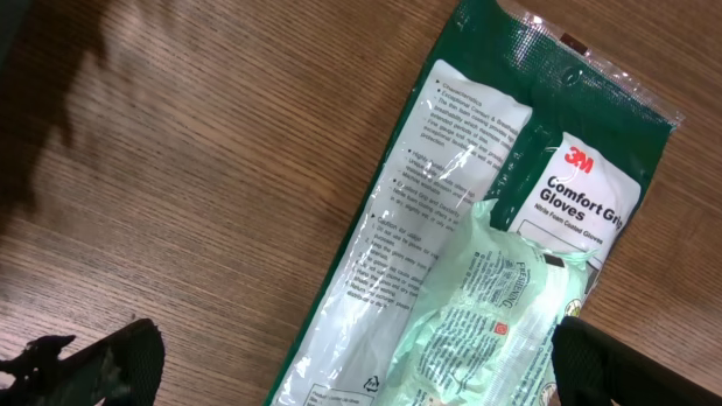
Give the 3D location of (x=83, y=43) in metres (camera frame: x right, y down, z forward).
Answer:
(-0.120, -0.069, 0.163)

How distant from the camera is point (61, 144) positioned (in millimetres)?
165

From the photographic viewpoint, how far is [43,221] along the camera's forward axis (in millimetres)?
166

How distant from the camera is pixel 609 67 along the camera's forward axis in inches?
7.74

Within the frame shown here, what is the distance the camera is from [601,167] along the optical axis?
0.19 meters

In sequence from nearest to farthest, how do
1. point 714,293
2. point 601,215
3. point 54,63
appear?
point 54,63 < point 601,215 < point 714,293

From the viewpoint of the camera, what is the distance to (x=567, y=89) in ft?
0.63

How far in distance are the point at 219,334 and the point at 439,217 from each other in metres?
0.12

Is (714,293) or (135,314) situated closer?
(135,314)

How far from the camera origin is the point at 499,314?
153 mm

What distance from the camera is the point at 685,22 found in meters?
0.20

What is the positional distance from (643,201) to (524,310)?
0.368ft

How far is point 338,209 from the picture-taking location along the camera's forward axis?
183 mm

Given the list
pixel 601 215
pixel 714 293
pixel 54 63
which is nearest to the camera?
pixel 54 63

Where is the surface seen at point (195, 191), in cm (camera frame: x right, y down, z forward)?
(-7.6, -0.5, 17.4)

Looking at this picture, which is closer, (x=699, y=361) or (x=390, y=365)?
(x=390, y=365)

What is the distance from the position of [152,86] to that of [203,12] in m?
0.04

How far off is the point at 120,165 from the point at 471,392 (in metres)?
0.18

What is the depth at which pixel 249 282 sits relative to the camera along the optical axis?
0.18 metres

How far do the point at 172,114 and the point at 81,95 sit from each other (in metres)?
0.04

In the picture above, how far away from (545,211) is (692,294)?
0.378 ft

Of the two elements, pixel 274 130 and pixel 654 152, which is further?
pixel 654 152

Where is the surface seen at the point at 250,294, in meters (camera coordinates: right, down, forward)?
(-0.053, 0.044, 0.181)
